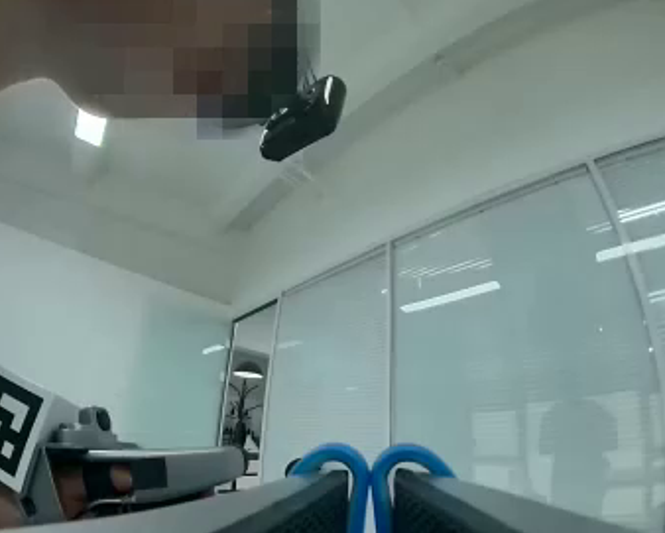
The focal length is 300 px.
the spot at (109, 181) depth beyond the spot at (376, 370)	1.26 metres
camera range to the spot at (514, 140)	1.32 metres
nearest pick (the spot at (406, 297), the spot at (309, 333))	the spot at (406, 297)
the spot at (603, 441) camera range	0.58 metres
